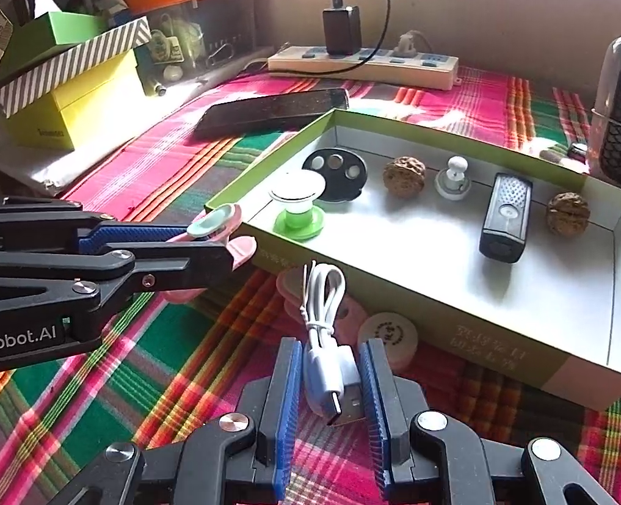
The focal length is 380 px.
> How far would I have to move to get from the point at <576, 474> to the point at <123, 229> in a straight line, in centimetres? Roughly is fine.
17
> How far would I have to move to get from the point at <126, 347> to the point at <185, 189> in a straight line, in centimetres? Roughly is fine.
15
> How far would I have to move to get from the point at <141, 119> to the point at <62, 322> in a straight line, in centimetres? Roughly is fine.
44
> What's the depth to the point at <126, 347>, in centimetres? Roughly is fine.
19
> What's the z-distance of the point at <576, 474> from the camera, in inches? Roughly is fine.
2
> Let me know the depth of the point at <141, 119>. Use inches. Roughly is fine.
18
